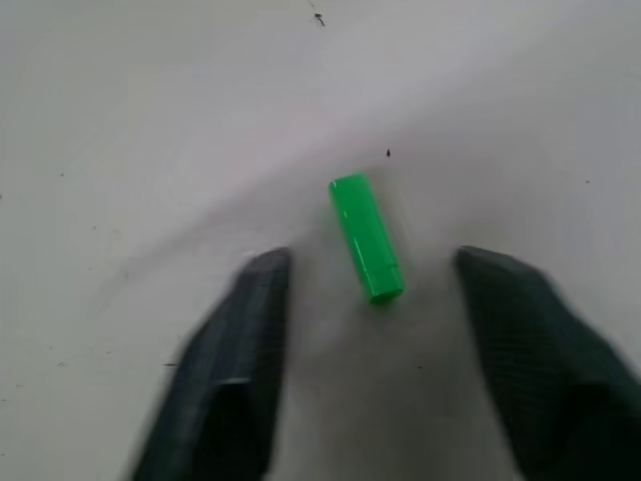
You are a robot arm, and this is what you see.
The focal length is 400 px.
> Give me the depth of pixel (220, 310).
7.0 centimetres
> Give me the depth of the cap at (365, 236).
10.1 centimetres
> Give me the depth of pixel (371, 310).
10.1 centimetres
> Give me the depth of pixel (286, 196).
11.8 centimetres
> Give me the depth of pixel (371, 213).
10.4 centimetres
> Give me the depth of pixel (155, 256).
11.2 centimetres
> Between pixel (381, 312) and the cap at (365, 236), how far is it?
2.0 centimetres
